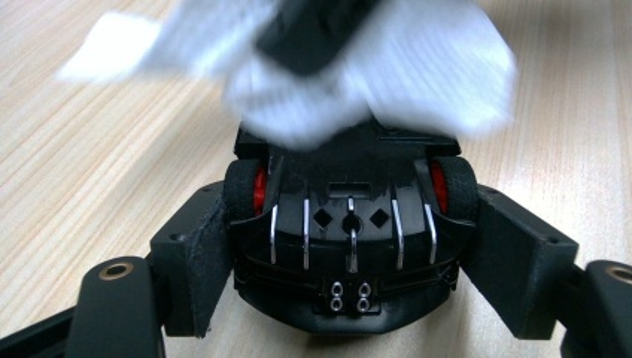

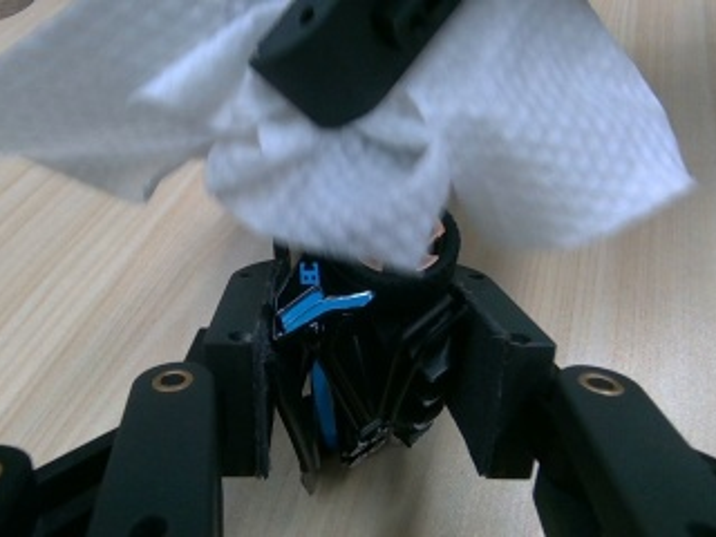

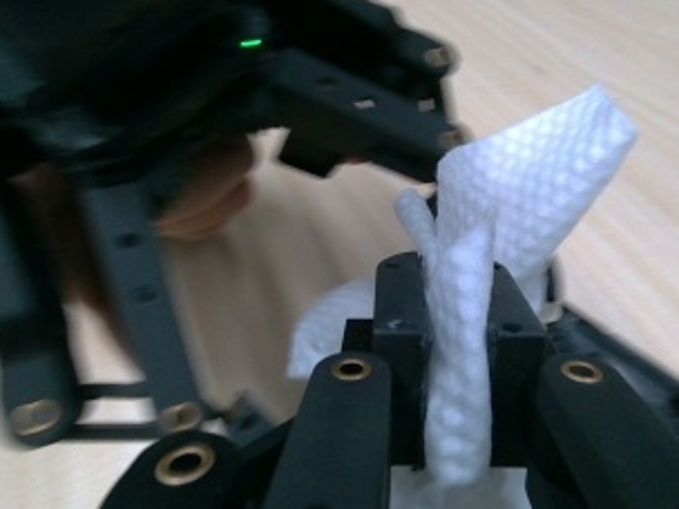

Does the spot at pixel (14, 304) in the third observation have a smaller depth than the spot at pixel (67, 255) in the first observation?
Yes
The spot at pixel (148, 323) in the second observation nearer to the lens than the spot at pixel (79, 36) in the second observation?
No
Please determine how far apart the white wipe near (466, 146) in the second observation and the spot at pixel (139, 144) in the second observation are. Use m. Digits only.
0.055
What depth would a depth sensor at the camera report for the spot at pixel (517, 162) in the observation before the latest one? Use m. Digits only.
0.086
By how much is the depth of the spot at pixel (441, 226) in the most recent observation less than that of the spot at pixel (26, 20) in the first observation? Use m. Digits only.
0.142
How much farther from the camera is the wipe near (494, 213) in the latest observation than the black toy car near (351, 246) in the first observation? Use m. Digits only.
0.023
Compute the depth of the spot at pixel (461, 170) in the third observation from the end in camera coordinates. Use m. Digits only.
0.077
